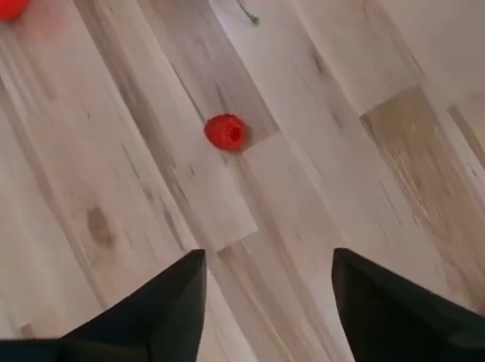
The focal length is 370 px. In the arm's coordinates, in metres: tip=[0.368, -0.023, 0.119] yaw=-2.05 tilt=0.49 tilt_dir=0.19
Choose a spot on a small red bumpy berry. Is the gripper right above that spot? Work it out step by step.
Small red bumpy berry: at (224, 132)
Spot straight below the gripper: (320, 234)
Gap right in the image: about -0.056 m
Gap up in the image: about 0.063 m
Image right, in the arm's axes = (cos(yaw), sin(yaw)) = (cos(-2.05), sin(-2.05)) = (-0.461, -0.887)
Image up, in the arm's axes = (-sin(yaw), cos(yaw)) = (0.887, -0.461)
Move = gap right * image right + gap up * image up = -0.056 * (-0.461, -0.887) + 0.063 * (0.887, -0.461) = (0.082, 0.021) m
Target = tip + move = (0.368, -0.023) + (0.082, 0.021) = (0.450, -0.002) m
Length of the move = sqrt(0.082^2 + 0.021^2) = 0.085 m
Lined up (within 0.02 m)? 0.085 >= 0.02, so no
